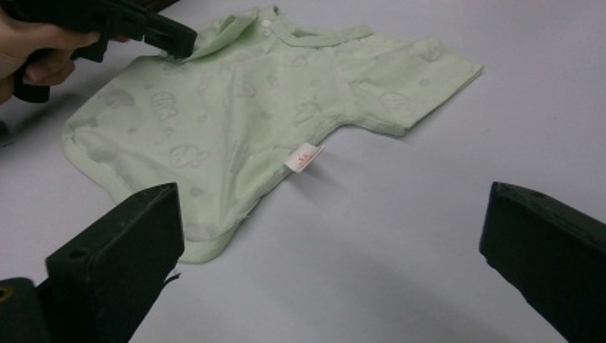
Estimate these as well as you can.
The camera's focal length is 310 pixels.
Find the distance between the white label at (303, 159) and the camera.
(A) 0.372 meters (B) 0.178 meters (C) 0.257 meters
B
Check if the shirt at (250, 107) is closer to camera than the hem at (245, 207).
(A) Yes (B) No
B
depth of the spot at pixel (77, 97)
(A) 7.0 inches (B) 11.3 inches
B
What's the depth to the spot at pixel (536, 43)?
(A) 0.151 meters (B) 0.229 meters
B
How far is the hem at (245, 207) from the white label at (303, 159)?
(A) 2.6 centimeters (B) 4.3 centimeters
B
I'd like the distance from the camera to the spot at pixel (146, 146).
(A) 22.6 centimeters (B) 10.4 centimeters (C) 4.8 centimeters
A
